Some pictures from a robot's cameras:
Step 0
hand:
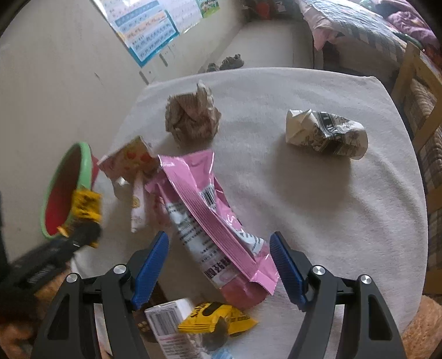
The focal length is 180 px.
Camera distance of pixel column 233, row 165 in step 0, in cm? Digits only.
20.9

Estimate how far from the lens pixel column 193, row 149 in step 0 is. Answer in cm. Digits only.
23.8

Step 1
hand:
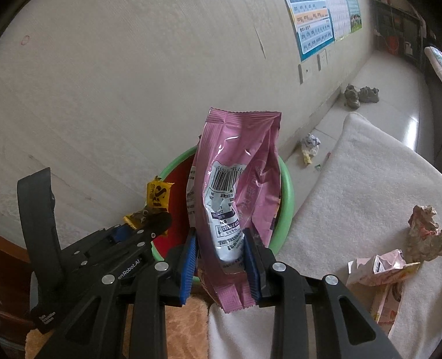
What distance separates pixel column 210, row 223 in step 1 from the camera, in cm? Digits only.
10.0

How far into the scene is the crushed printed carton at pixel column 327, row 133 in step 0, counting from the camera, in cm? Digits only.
15.3

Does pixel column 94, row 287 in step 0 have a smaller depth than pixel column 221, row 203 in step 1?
Yep

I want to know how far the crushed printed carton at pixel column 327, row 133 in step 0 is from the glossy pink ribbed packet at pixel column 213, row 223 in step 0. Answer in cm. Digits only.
14.1

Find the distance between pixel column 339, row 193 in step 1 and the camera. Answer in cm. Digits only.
21.0

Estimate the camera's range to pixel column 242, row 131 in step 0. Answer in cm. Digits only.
22.7

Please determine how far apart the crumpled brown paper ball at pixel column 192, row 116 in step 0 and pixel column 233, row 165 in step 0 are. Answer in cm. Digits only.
7.5

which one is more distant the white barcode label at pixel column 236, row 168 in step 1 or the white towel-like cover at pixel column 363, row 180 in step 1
white towel-like cover

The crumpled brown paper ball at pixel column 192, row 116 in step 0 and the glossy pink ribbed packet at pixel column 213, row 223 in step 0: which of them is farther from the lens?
crumpled brown paper ball

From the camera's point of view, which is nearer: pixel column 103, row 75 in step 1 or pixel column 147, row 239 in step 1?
pixel column 147, row 239 in step 1

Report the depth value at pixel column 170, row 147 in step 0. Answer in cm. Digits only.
25.2

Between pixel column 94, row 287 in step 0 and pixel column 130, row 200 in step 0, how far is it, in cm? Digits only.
18.7

